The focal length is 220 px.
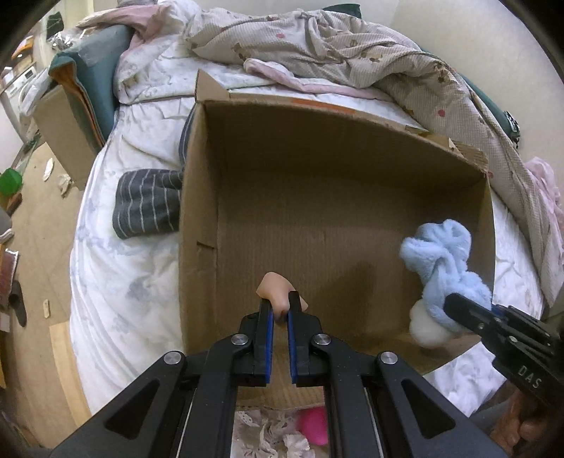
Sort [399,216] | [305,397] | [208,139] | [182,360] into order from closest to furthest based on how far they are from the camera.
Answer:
1. [182,360]
2. [305,397]
3. [208,139]
4. [399,216]

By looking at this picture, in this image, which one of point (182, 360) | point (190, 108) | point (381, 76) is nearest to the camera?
point (182, 360)

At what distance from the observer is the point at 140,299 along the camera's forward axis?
188 millimetres

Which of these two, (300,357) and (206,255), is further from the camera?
(206,255)

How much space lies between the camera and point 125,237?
21.1 cm

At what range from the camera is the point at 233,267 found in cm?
20.1

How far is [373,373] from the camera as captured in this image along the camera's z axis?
61mm

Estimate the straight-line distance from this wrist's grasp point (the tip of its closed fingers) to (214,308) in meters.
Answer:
0.086

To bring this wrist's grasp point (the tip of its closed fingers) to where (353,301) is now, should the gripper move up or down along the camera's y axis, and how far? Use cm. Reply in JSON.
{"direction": "down", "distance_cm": 3.1}

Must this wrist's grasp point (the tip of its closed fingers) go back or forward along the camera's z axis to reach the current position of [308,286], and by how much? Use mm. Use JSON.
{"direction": "forward", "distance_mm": 79}

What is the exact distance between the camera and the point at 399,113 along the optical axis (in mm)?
493

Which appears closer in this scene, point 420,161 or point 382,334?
point 420,161

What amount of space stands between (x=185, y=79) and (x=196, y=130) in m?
0.488

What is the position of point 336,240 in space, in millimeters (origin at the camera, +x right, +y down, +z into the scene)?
(58, 1, 218)

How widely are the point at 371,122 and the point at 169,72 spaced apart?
630mm

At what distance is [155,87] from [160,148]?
0.789ft

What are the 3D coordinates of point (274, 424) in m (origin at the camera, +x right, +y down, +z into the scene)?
(-0.004, 0.155, 0.134)

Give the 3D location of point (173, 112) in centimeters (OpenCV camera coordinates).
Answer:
(-20.9, -25.1, 33.9)

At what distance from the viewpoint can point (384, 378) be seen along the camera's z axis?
55 millimetres

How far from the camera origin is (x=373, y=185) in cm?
23.0

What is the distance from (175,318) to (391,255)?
9.59 inches

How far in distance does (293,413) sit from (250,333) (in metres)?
0.153

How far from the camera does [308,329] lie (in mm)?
86

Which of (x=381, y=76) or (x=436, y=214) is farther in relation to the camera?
(x=381, y=76)

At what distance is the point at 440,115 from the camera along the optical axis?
1.368 feet

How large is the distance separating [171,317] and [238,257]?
9.4 centimetres

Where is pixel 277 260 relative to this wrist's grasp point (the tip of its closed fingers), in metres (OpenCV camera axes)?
(-0.002, -0.014, 0.078)
